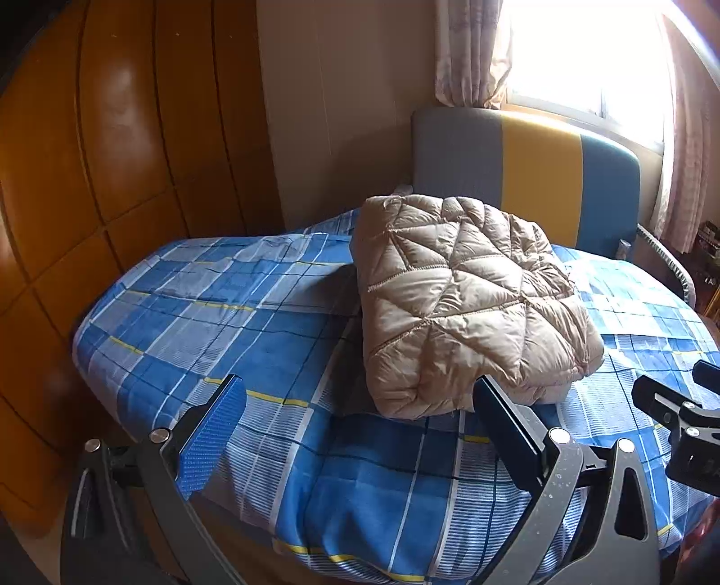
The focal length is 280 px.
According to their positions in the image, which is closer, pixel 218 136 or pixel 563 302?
pixel 563 302

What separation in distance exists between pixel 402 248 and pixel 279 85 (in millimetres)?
1661

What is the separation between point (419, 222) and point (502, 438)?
1.041 ft

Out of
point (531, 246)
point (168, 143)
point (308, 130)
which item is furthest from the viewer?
point (308, 130)

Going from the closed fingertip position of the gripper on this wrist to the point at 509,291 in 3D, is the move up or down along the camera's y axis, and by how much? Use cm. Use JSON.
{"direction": "up", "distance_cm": 4.4}

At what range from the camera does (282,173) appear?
167.7cm

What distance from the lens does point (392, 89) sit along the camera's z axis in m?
1.110

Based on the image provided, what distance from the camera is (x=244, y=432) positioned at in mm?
272

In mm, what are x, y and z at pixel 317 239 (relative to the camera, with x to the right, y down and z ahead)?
(-103, -146, 662)

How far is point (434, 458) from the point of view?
230mm

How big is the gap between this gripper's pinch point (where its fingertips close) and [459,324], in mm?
143

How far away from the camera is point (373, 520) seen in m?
0.186

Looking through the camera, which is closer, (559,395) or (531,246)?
(559,395)

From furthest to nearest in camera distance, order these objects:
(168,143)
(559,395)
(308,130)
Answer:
(308,130)
(168,143)
(559,395)

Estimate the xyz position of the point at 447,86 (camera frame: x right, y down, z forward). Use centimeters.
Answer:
(39.5, -96.1, 94.1)

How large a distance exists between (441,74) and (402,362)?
4.210 feet

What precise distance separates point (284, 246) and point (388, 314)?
0.460m

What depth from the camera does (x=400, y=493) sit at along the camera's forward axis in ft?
0.673

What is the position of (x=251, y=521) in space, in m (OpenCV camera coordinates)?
(-0.106, 0.216, 0.193)

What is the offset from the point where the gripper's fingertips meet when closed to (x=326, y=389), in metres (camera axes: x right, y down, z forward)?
(-0.041, 0.072, 0.193)

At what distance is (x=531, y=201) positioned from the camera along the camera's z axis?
93.3 centimetres

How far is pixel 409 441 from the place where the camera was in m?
0.249

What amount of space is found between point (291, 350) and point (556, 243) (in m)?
1.143

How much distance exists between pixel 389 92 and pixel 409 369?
142.4 centimetres

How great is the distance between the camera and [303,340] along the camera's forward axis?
0.397 m

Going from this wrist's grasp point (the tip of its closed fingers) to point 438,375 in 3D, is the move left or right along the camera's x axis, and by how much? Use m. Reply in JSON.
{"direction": "right", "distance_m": 0.068}

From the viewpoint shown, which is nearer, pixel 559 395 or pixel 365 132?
pixel 559 395
